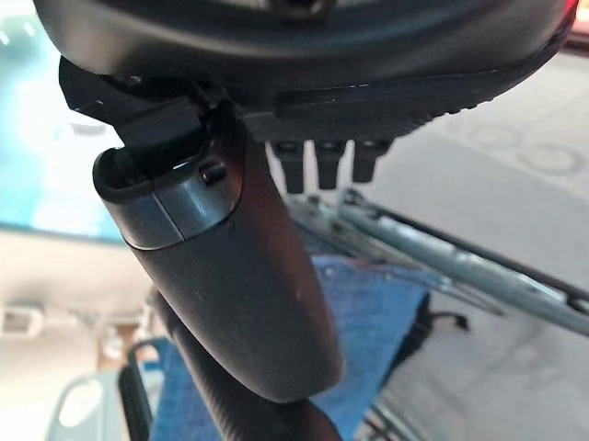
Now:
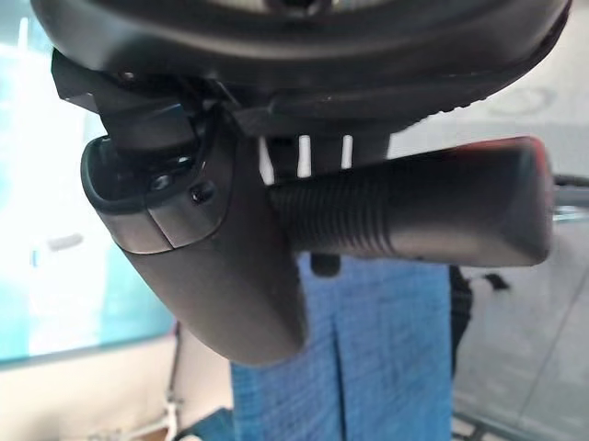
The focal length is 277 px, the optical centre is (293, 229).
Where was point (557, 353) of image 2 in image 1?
[478, 398]
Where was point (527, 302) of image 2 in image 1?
[474, 348]
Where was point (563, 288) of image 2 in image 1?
[509, 350]
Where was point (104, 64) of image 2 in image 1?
on the gripper
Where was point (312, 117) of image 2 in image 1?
on the gripper
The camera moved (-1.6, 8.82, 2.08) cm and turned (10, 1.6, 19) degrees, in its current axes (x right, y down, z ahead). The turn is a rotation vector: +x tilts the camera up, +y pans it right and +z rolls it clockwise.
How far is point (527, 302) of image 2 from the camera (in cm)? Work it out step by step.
Same point in image 1: (474, 348)
Lens distortion: small
Corrected for the turn = (474, 348) rotated by (-10, -1.6, -19) degrees = (514, 335)
Shift in y = 335 - 302 = 33 px
Pixels from centre = 335 - 229 = 106 px
Depth = (focal length × move down - pixels from centre × move ahead) / shift = (277 × 8.82 - 106 × 2.08) / 33 = (2443.14 - 220.48) / 33 = 2222.66 / 33 = 67.4 cm
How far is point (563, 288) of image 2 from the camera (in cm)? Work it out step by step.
Same point in image 1: (509, 350)
Lens distortion: small
Corrected for the turn = (509, 350) rotated by (-10, -1.6, -19) degrees = (548, 325)
Shift in y = 325 - 288 = 37 px
Pixels from centre = 325 - 229 = 96 px
Depth = (focal length × move down - pixels from centre × move ahead) / shift = (277 × 8.82 - 96 × 2.08) / 37 = (2443.14 - 199.68) / 37 = 2243.46 / 37 = 60.6 cm
